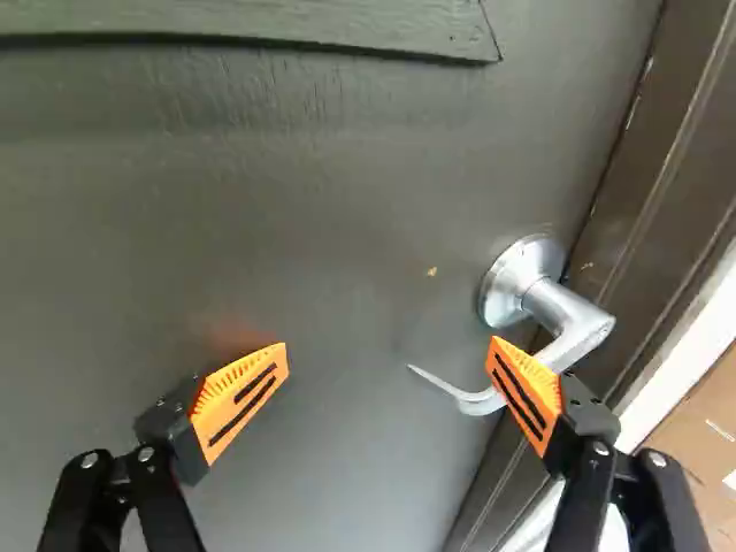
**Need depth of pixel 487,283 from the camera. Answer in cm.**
21.4 centimetres

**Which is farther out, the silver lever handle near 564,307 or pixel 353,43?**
the silver lever handle near 564,307

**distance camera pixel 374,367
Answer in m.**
0.206 metres

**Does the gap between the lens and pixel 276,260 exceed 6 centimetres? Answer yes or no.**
yes

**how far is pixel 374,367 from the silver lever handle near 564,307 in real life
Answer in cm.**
14.3 centimetres

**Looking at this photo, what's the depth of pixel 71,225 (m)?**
0.096 metres

